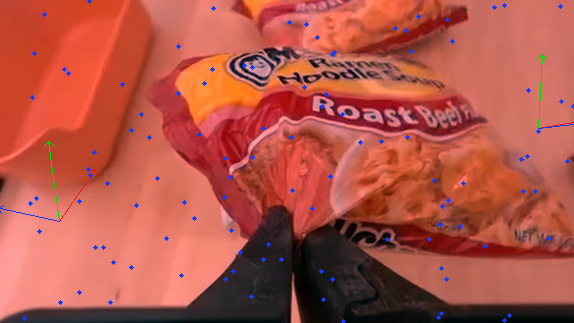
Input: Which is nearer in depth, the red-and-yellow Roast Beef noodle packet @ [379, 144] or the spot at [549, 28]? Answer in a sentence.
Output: The red-and-yellow Roast Beef noodle packet @ [379, 144] is nearer the lens.
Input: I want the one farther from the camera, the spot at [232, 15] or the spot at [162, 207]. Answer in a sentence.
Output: My answer is the spot at [232, 15].
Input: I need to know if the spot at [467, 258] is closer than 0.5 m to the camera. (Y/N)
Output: Y
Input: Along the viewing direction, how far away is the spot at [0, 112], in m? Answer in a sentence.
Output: Its depth is about 0.34 m.
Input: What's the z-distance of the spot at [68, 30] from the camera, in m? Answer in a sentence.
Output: The spot at [68, 30] sits about 0.39 m away.
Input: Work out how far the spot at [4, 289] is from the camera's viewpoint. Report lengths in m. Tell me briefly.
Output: 0.30 m, roughly.
